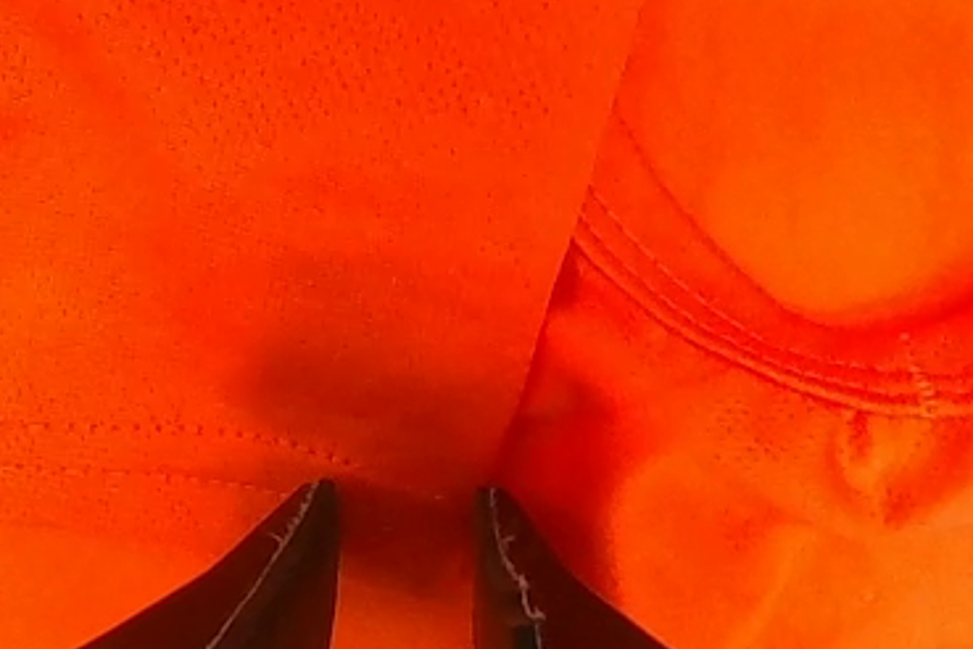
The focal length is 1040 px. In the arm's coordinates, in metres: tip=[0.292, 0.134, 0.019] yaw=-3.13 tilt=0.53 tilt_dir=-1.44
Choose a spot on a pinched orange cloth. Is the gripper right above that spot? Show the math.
Pinched orange cloth: at (747, 156)
Spot straight below the gripper: (402, 513)
Offset right in the image ≈ 0.044 m
Offset up in the image ≈ 0.051 m
Image right, in the arm's axes = (cos(yaw), sin(yaw)) = (cos(-3.13), sin(-3.13)) = (-1.000, -0.012)
Image up, in the arm's axes = (-sin(yaw), cos(yaw)) = (0.012, -1.000)
Move = offset right · image right + offset up · image up = 0.044 · (-1.000, -0.012) + 0.051 · (0.012, -1.000) = (-0.043, -0.052) m
Goal = tip + move = (0.292, 0.134) + (-0.043, -0.052) = (0.249, 0.082) m
Length of the move = √((-0.043)² + (-0.052)²) = 0.067 m
Lined up (within 0.02 m)? 0.067 ≥ 0.02, so no
